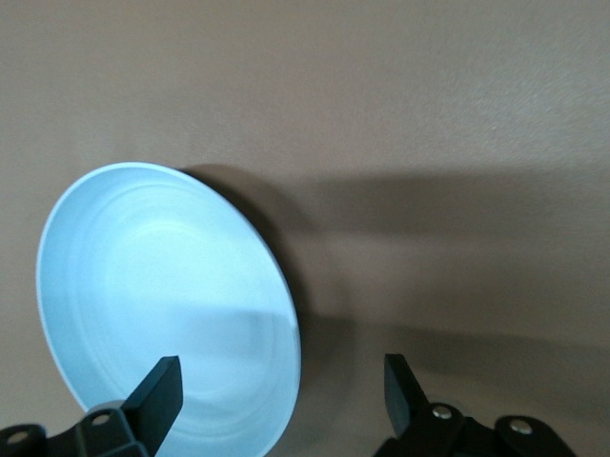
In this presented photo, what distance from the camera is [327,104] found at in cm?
18.1

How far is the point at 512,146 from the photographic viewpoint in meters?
0.151

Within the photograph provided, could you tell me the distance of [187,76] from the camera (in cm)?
21.4

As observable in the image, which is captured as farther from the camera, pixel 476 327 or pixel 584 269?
pixel 476 327

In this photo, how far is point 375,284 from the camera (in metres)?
0.187

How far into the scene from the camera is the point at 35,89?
0.887 ft

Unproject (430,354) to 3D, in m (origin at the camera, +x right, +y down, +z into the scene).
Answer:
(0.061, 0.062, 0.182)

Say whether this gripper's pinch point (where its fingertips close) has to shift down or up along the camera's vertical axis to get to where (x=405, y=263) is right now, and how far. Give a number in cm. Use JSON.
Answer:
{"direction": "up", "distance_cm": 4.4}

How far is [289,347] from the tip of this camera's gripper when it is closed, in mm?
39

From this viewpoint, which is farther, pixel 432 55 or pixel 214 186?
pixel 214 186

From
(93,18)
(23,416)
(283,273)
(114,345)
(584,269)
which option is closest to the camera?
(584,269)

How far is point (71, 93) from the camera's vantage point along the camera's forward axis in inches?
10.10

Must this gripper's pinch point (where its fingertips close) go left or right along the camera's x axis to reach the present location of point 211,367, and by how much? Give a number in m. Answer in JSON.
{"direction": "left", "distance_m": 0.051}

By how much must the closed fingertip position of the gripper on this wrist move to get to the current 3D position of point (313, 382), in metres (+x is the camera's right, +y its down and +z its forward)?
(0.014, 0.029, 0.049)

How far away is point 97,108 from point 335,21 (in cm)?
17.4

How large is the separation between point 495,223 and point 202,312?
0.173 meters

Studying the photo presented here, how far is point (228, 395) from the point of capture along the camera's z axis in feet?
0.756

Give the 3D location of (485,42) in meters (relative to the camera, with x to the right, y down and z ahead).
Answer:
(0.073, -0.077, 0.149)

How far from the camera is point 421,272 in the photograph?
0.578 ft

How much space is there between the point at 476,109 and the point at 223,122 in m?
0.131

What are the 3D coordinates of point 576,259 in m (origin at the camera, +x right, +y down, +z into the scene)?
(0.109, 0.012, 0.148)

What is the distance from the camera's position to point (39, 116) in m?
0.274

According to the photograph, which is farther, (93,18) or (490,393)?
(93,18)

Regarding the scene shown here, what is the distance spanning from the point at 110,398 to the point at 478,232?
26.9 cm

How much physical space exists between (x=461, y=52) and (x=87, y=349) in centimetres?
29.9

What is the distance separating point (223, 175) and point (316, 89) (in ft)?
0.241

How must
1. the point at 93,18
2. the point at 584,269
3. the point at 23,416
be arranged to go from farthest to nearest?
the point at 23,416, the point at 93,18, the point at 584,269
